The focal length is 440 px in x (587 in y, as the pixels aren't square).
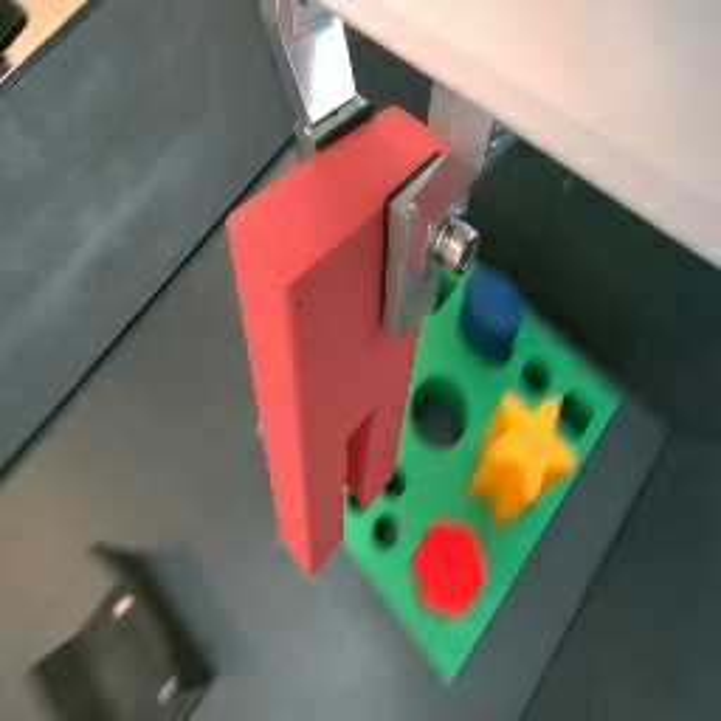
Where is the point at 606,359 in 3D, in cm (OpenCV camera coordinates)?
(25.3, -0.1, 43.3)

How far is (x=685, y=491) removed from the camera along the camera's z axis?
0.372 metres

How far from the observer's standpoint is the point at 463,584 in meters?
0.305

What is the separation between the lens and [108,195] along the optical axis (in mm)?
487

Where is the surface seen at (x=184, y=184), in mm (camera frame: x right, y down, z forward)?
(-199, -157, 518)

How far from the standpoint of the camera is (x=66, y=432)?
48.3 cm

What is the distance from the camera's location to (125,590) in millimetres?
370

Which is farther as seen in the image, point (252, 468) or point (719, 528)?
point (252, 468)

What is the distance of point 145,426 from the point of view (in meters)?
0.476

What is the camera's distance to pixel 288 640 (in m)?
0.399

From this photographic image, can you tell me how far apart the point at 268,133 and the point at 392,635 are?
1.494 feet

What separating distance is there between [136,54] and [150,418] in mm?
304

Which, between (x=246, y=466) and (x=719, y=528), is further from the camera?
(x=246, y=466)

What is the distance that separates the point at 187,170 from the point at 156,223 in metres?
0.060

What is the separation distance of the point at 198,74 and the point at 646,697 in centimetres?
61.8

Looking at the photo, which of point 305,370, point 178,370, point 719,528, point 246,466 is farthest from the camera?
point 178,370

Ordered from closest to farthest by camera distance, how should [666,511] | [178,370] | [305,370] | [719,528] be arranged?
[305,370] → [719,528] → [666,511] → [178,370]

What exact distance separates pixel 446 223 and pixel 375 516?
289 millimetres

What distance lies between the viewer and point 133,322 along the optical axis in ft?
1.691

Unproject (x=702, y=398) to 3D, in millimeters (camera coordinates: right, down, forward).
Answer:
(304, 25, 377)

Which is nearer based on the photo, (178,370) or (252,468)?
(252,468)

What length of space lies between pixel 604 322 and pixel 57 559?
0.570 m

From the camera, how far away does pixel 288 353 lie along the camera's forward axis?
120 mm
